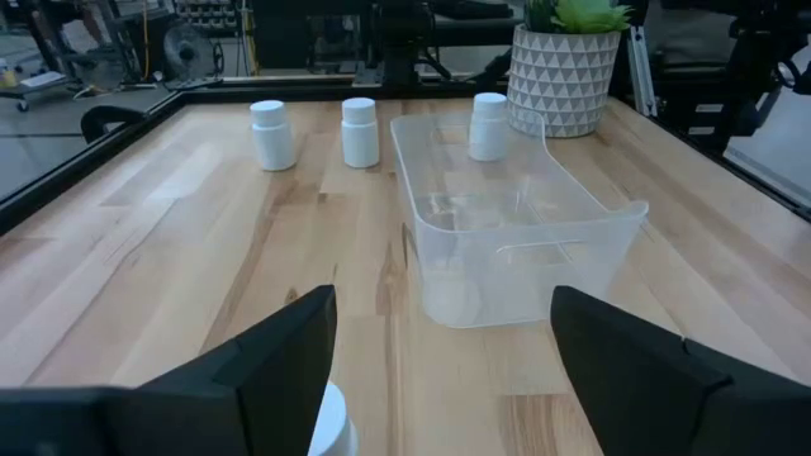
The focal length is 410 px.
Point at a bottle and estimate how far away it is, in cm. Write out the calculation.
Position in the image: (359, 124)
Edge pixels: (360, 98), (360, 167)
Apparent span = 167 − 98 = 69 px
True span ≈ 8.3 cm
Depth = focal length × true span / apparent span = 410 × 8.3 / 69 = 49.3 cm
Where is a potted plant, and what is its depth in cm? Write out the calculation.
Position in the image: (567, 33)
Edge pixels: (512, 61), (611, 71)
Apparent span = √((611 − 512)² + (71 − 61)²) = 100 px
True span ≈ 14.4 cm
Depth = focal length × true span / apparent span = 410 × 14.4 / 100 = 59.0 cm
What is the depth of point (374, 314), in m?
0.299
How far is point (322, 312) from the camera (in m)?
0.091
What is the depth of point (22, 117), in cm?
301.3
